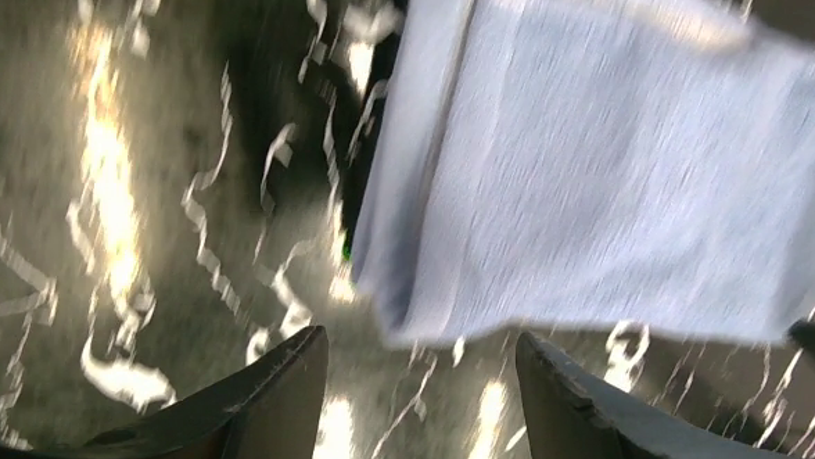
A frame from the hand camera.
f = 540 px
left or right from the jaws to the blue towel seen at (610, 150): right
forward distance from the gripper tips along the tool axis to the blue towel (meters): 0.068
